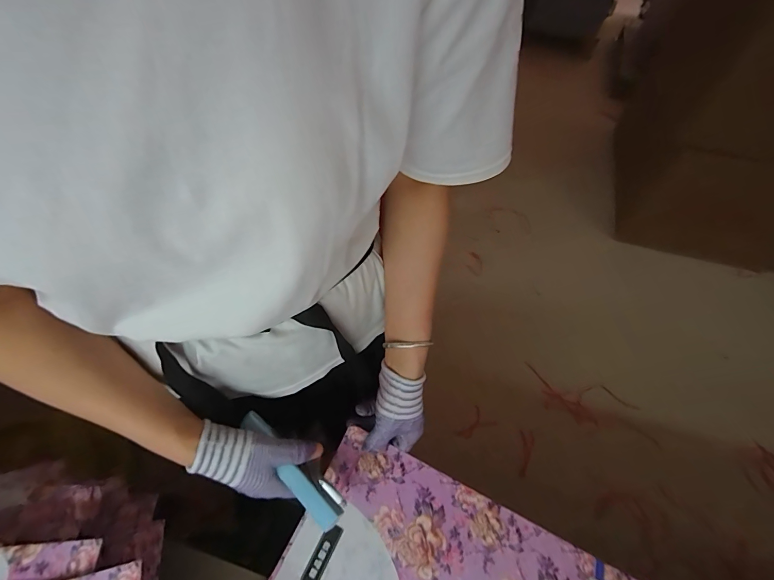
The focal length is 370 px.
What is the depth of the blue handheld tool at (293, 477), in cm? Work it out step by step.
Edges: (249, 411), (338, 520)
Real size across the view ≈ 15.5 cm
Size in pixels = √((338 - 249)² + (520 - 411)²) = 141 px
Distance from the camera = focal length × real size / size in pixels = 370 × 15.5 / 141 = 40.7 cm
